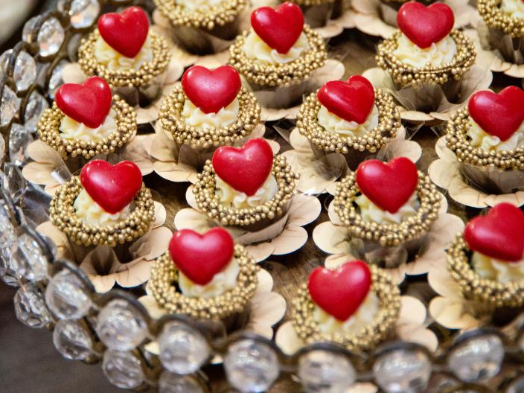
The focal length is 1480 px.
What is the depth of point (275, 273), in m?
0.499
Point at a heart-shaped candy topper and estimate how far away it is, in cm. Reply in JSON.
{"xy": [201, 253], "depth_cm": 46.7}
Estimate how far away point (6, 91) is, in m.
0.528
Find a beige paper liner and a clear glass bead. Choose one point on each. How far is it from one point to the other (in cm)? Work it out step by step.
Beige paper liner: pixel (467, 314), depth ≈ 47.7 cm
Clear glass bead: pixel (251, 366), depth ≈ 44.3 cm
Offset across the image ≈ 7.1 cm
Depth offset = 47.7 - 44.3 = 3.4 cm
Straight-line distance = √(offset across the image² + depth offset²) = √(7.1² + 3.4²) = 7.9 cm
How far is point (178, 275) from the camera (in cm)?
48.1
